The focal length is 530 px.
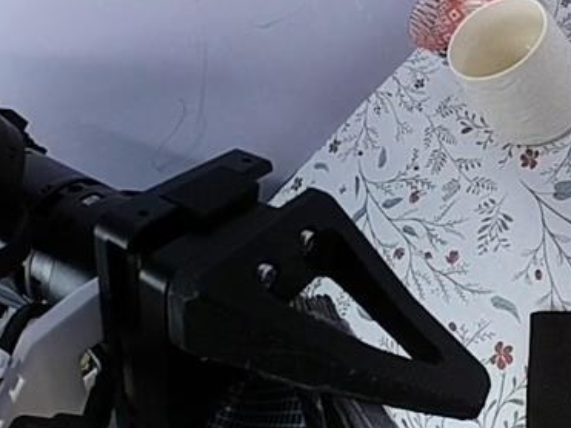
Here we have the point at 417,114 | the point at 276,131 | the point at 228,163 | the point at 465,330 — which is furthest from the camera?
the point at 276,131

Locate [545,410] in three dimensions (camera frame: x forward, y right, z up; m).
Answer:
(0.292, 0.168, -0.122)

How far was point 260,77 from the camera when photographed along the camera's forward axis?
62.7 centimetres

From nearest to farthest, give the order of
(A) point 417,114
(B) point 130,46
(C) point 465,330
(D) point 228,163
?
(D) point 228,163 < (C) point 465,330 < (A) point 417,114 < (B) point 130,46

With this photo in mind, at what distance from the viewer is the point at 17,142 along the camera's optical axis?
16.3 cm

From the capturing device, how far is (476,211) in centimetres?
41.8

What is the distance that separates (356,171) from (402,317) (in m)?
0.428

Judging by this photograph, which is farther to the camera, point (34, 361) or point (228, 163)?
point (228, 163)

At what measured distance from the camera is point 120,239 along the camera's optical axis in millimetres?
122

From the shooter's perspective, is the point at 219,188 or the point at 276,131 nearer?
the point at 219,188

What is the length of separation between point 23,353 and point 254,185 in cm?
7.8

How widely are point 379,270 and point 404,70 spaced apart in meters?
0.479

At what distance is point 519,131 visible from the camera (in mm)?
393

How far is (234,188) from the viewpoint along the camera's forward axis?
0.481ft

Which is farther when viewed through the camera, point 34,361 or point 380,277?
point 380,277

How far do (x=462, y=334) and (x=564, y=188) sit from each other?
0.449ft

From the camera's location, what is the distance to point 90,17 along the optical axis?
53.3 cm

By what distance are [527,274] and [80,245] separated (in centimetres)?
31.6

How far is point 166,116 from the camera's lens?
0.627m

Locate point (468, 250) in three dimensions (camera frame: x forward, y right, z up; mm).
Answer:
(406, 148, -28)

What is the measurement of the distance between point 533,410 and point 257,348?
0.265m

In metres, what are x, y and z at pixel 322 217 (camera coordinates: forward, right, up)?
(0.150, 0.011, -0.001)

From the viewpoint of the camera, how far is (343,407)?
11.8 centimetres
